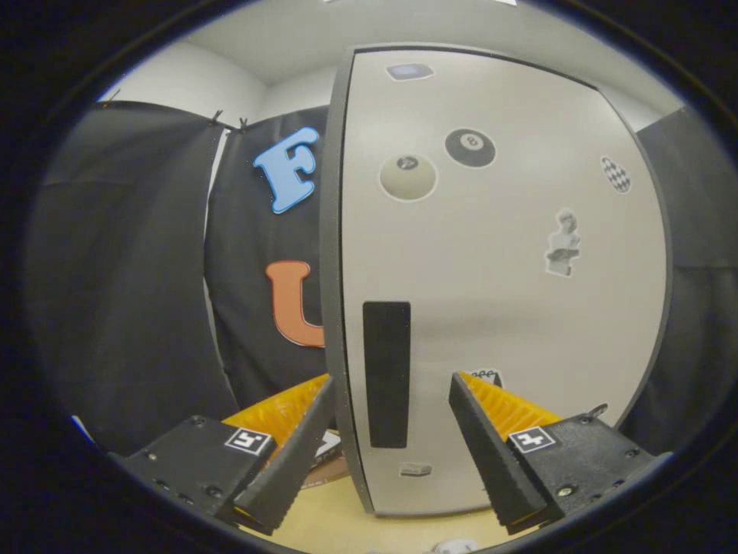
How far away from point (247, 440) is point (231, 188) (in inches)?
42.55

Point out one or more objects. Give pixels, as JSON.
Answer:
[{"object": "shoe cabinet door", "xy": [501, 285]}]

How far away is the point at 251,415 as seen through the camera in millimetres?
91

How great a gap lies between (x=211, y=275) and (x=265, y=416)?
981mm

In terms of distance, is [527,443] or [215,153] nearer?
[527,443]

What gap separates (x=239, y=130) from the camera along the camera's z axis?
2.894ft

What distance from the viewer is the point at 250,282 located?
0.85 metres

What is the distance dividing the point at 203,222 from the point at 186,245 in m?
0.13

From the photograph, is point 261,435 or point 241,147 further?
point 241,147

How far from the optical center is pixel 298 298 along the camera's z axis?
808 millimetres

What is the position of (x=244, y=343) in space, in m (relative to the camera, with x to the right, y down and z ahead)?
(-0.486, 0.286, 0.857)

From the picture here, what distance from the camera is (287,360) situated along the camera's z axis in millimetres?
818

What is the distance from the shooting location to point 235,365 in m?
0.87

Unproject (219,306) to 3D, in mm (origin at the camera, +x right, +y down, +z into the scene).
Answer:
(-598, 127, 873)

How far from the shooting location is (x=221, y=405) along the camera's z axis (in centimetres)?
80.7

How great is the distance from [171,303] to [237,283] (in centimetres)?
28.5

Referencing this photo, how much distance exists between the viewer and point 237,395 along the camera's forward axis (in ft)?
2.88

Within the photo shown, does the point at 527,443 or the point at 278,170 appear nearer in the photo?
the point at 527,443
